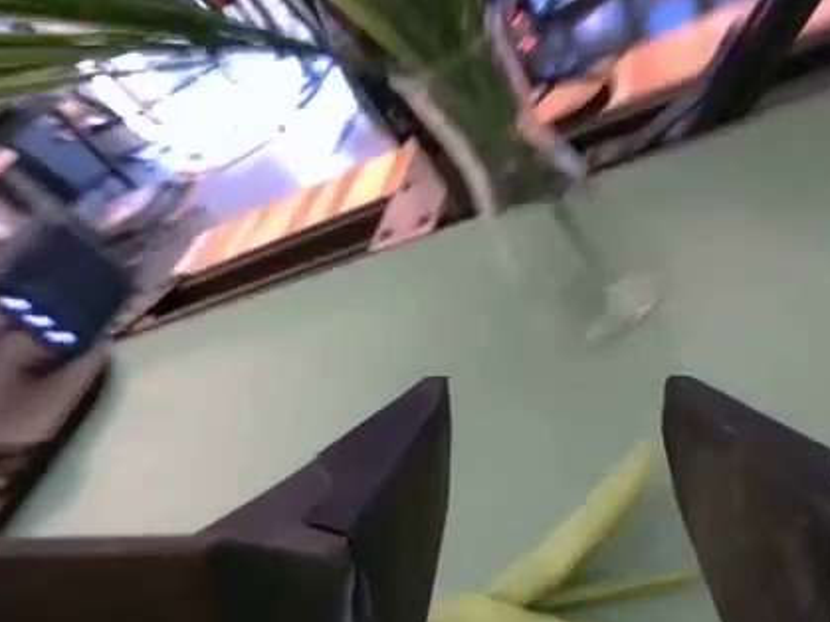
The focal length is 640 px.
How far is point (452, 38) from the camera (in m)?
0.22
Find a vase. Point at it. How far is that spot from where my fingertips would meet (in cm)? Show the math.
Where the fingertips would meet: pixel (557, 409), depth ≈ 11.0 cm
Vase: pixel (519, 165), depth ≈ 24.9 cm
Ahead = object depth − fingertip depth = 24.9 − 11.0 = 13.9 cm
Right of the fingertips ≈ -0.1 cm
Down from the fingertips ≈ -7.0 cm
Total distance = √(ahead² + right² + down²) = √(13.9² + (-0.1)² + (-7.0)²) = 15.6 cm
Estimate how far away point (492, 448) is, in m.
0.27
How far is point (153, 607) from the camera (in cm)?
3.6
